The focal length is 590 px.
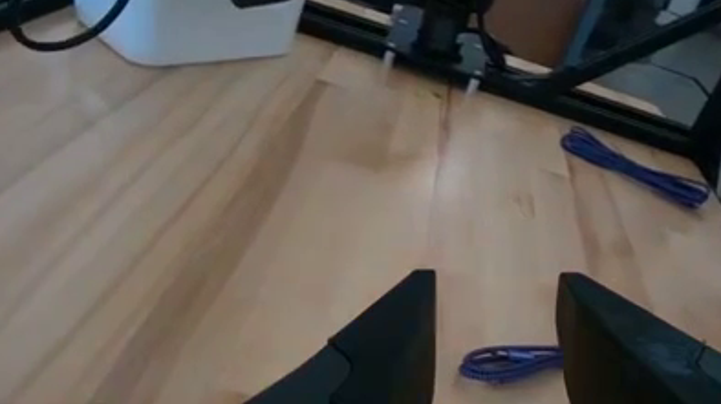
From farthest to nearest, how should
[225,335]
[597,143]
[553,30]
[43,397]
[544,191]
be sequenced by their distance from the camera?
[553,30] > [597,143] > [544,191] > [225,335] > [43,397]

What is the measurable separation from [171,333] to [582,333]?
0.909 ft

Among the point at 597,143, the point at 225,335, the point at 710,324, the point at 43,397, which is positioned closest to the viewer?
the point at 43,397

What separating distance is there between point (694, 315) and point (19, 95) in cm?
55.1

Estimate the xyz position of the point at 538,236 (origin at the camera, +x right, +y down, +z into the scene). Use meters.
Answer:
(0.151, 0.029, 0.487)

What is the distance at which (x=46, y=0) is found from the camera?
0.614 m

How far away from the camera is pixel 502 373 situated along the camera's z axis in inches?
13.26

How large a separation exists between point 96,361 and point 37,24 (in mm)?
411

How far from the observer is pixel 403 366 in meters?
0.069

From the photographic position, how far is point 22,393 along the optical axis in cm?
28.2

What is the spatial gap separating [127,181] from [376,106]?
10.85 inches

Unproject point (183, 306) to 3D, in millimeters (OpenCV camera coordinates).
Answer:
(-95, 57, 342)

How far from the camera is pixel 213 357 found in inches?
12.54

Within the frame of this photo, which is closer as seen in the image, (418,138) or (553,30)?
(418,138)

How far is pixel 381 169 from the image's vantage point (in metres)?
0.517

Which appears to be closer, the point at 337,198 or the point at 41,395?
the point at 41,395

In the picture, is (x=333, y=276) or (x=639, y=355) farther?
(x=333, y=276)

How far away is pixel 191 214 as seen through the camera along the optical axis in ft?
1.337

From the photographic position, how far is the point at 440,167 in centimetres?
54.4

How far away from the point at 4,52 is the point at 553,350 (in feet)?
1.631

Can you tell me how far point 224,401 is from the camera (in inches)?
11.74

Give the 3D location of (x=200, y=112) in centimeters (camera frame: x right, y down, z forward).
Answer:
(-13.2, -7.5, 52.3)

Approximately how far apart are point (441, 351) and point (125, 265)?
0.619 feet
